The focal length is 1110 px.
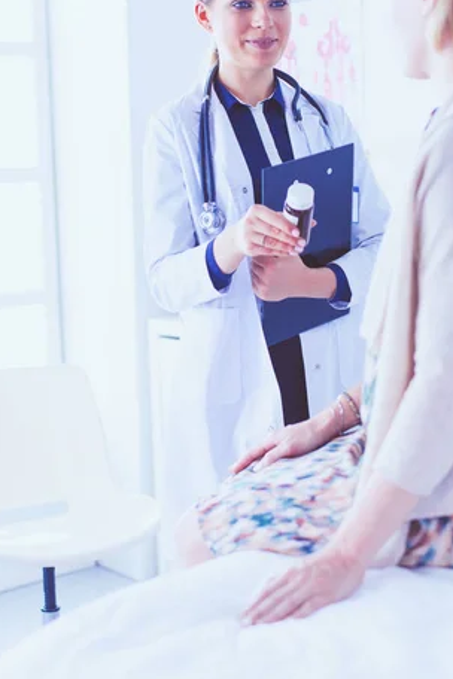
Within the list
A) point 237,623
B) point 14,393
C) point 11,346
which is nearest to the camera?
point 237,623

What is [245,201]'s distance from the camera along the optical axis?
213cm

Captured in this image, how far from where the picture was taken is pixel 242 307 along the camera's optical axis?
7.06 ft

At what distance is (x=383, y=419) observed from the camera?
1.16 meters

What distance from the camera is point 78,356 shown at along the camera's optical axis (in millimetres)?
3395

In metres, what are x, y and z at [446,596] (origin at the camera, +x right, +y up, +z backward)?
(0.21, -0.25, -1.08)

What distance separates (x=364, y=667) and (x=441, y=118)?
1.79ft

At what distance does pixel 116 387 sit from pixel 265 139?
4.13 ft

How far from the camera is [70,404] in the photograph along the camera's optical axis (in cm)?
278

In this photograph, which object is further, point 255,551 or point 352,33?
point 352,33

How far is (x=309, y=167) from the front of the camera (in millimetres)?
1876

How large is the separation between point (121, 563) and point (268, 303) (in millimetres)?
1560

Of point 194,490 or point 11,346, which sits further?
point 11,346

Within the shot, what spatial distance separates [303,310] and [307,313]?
0.01 meters

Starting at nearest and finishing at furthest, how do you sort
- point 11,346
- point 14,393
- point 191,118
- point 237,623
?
1. point 237,623
2. point 191,118
3. point 14,393
4. point 11,346

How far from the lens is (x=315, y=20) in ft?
9.46

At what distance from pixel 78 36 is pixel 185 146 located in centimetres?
122

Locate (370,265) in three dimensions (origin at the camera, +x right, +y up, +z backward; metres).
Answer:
(0.28, 0.14, -2.13)

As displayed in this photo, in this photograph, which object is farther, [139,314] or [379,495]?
[139,314]

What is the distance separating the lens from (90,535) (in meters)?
2.46

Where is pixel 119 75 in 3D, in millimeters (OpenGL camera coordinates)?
(-294, 729, -3059)

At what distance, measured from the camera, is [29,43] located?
3.29m

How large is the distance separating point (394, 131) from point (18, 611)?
1679mm
